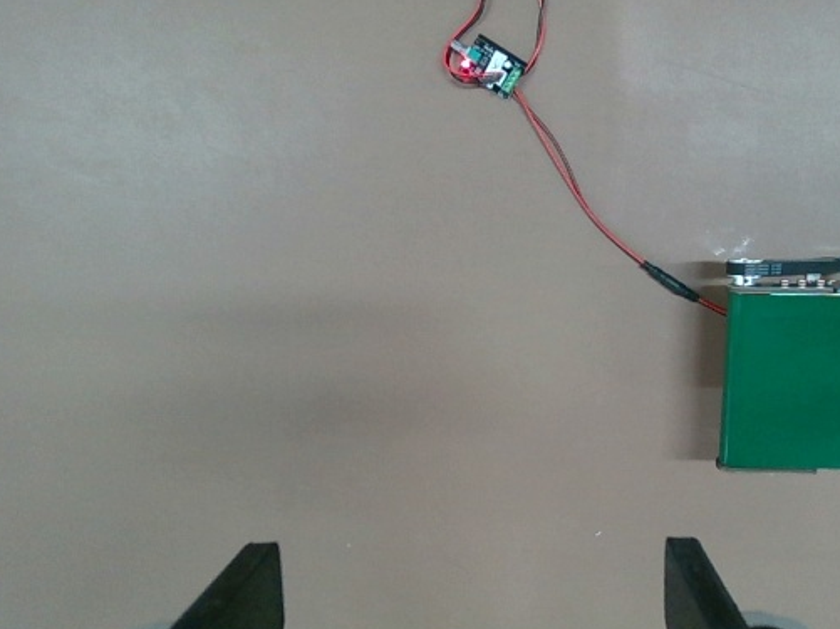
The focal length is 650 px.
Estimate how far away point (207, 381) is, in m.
0.628
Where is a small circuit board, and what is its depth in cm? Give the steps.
Location: (492, 62)
Edges: (466, 50), (518, 82)
Size in pixels = √((518 − 466)² + (82 − 50)²) = 61 px
Real size ≈ 5.1 cm
Distance from the camera = focal length × real size / size in pixels = 650 × 5.1 / 61 = 54.3 cm
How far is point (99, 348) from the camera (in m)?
0.627
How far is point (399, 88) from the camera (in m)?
0.571
